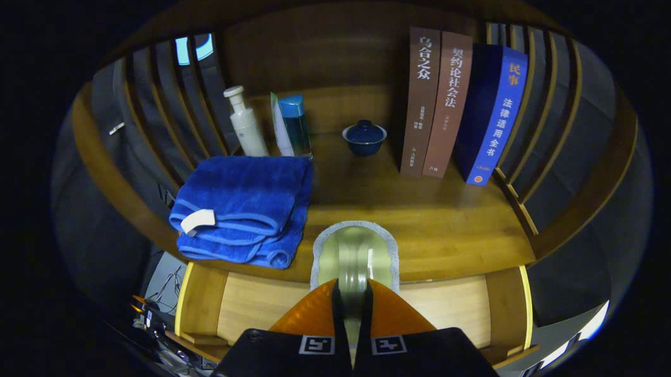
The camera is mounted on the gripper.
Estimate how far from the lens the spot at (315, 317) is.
8.4 cm
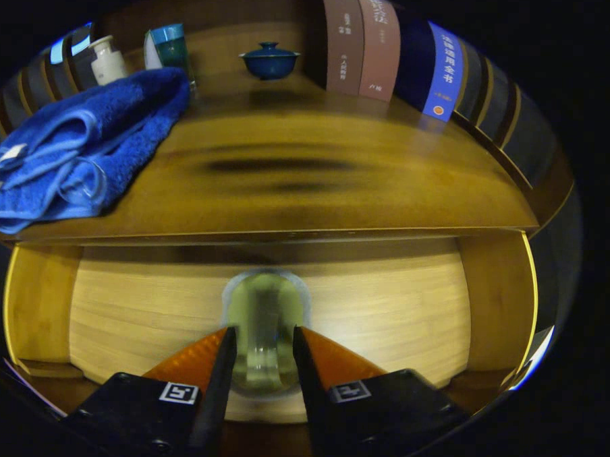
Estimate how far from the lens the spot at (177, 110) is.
14.3 cm
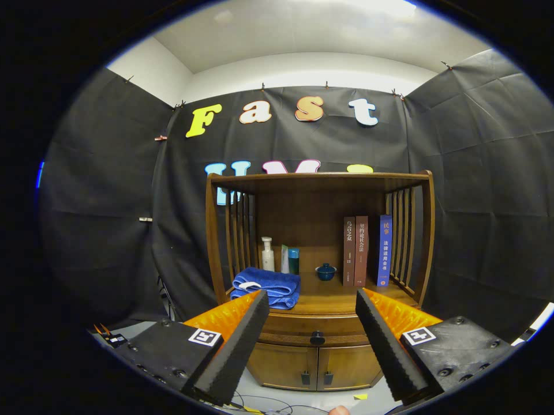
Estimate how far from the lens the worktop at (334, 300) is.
45.9 cm
